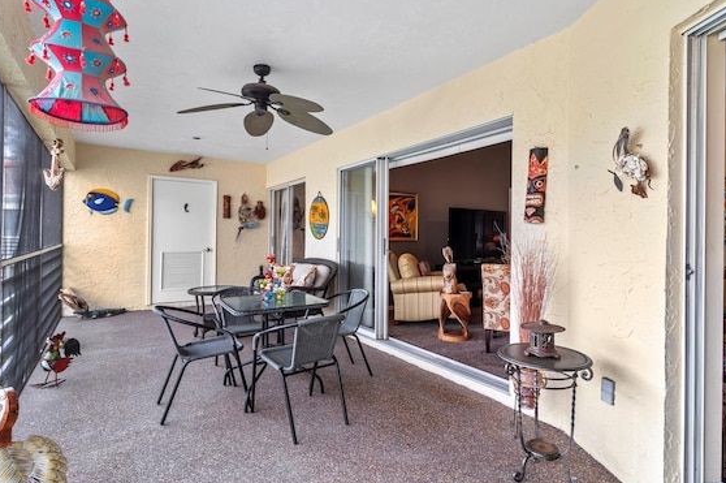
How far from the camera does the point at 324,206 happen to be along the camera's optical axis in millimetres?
5375

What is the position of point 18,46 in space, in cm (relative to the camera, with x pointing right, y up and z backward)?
(-195, 110, -231)

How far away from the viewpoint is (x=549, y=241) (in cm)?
257

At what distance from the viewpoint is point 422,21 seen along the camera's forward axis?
2.53 metres

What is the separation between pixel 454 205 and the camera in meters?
7.13

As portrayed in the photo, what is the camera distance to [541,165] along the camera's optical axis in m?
2.60

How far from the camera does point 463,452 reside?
2.18 metres

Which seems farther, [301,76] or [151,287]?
[151,287]

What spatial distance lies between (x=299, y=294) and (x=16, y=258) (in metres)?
2.11

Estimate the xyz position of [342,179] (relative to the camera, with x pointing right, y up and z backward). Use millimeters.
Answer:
(-252, 789, -5089)

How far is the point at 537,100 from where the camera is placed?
265 cm

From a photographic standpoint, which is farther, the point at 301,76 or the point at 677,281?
the point at 301,76

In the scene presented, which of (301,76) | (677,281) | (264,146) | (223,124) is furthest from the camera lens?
(264,146)

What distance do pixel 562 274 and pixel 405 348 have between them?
6.47ft

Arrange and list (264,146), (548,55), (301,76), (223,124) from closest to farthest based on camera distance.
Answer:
(548,55)
(301,76)
(223,124)
(264,146)

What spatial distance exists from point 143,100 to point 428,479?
4139 mm

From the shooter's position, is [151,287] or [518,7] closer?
[518,7]

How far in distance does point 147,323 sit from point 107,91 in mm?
4572

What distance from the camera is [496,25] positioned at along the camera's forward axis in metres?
2.53

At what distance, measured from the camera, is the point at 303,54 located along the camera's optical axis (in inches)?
117

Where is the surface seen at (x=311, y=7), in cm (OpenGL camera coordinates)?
(-30, 138, -239)

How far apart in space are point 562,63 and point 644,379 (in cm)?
191

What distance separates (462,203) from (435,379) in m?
4.46
